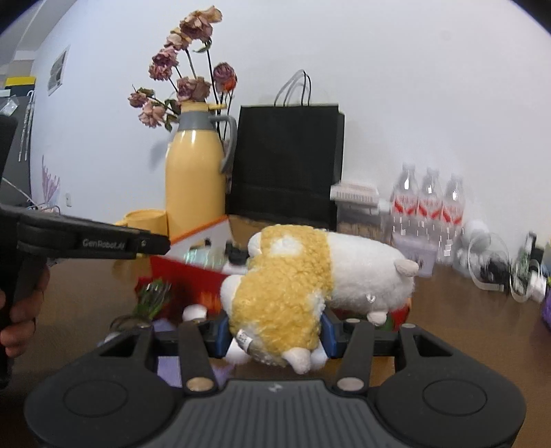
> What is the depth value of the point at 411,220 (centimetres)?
In this image, the depth of the point at 411,220 is roughly 53.6 cm.
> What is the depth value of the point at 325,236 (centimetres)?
In this image, the depth of the point at 325,236 is roughly 14.9 cm.
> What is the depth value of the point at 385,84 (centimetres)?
In this image, the depth of the point at 385,84 is roughly 50.1 cm.
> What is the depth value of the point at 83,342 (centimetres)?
In this image, the depth of the point at 83,342 is roughly 22.5 cm.
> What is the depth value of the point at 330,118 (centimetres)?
In this image, the depth of the point at 330,118 is roughly 47.8 cm.
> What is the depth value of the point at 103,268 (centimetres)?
In this image, the depth of the point at 103,268 is roughly 40.7 cm.
